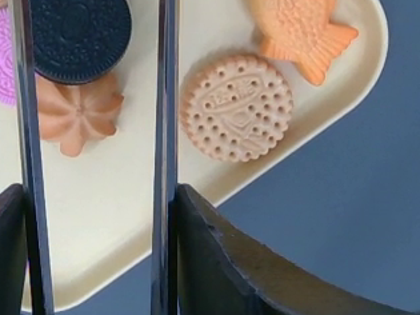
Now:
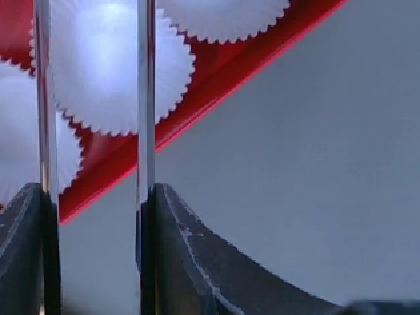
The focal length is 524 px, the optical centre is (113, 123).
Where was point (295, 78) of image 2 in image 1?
out of view
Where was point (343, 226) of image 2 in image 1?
out of view
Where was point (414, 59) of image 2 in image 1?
out of view
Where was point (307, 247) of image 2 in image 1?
out of view
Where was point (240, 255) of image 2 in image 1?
on the gripper
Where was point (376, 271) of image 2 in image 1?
out of view
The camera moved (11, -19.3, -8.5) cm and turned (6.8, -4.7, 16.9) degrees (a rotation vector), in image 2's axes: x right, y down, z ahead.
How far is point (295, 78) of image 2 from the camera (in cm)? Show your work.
Match in image 1: out of view, so can't triangulate
Depth by eye ≈ 27.2 cm
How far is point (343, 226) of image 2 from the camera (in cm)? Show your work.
Match in image 1: out of view, so can't triangulate
Depth by eye ≈ 28.9 cm
